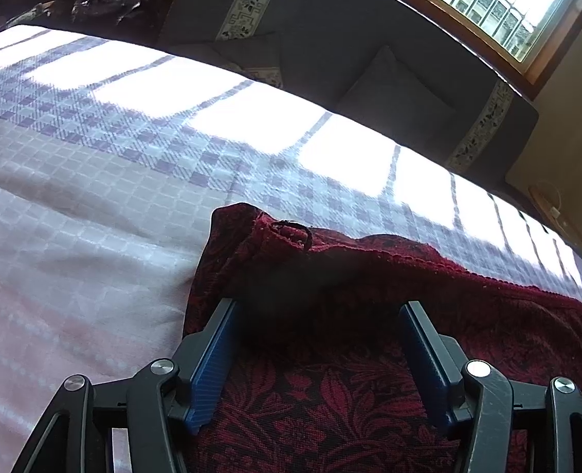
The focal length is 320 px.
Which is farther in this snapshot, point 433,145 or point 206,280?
point 433,145

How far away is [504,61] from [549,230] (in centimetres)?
102.5

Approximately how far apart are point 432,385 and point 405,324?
3.1 cm

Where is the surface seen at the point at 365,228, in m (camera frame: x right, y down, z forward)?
(0.058, -0.006, 0.239)

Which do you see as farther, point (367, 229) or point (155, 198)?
point (367, 229)

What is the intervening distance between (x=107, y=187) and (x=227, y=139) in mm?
111

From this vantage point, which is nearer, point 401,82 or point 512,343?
point 512,343

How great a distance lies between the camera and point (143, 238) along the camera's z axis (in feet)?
0.509

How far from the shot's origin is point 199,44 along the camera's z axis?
90.4cm

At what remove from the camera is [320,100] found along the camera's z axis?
1.031 meters

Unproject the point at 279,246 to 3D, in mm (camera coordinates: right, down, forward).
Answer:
(-4, 4, 116)

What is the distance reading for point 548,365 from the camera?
126 mm

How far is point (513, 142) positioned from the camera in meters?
1.089

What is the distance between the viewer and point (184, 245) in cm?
16.4

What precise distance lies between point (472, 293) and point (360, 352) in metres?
0.062

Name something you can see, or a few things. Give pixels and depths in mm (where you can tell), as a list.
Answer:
- purple-and-white checked cloth (60, 194): 147 mm
- dark grey sofa (317, 29): 891 mm
- dark red garment (342, 420)

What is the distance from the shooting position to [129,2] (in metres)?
0.534

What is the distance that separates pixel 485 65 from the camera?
0.914 metres
